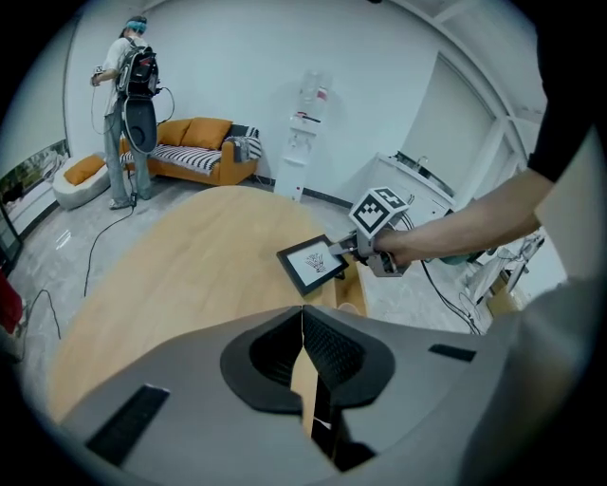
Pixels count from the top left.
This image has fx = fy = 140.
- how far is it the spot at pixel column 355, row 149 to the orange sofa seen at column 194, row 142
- around 175.7 centimeters
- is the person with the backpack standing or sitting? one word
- standing
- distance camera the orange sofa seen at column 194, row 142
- around 113.7 centimeters
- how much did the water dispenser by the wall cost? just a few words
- can't tell from the photo
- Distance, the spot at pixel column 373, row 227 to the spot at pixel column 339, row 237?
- around 108.5 centimeters
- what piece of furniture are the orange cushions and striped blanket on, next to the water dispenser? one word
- sofa
